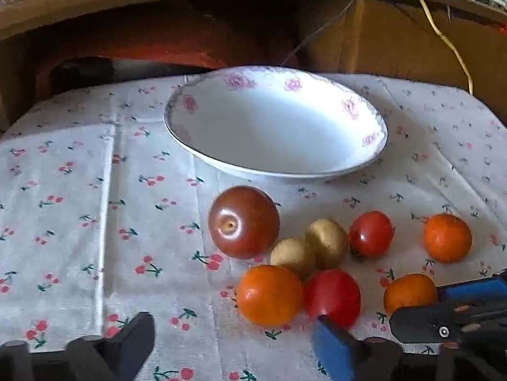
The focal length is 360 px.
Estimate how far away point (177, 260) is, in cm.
21.0
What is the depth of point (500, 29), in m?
0.348
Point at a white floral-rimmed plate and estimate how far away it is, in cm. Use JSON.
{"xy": [258, 122], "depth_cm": 30.8}
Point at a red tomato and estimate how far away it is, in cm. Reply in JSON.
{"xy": [332, 292], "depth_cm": 16.7}
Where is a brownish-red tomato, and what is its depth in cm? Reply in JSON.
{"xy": [245, 221], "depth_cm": 19.1}
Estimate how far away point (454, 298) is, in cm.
16.6
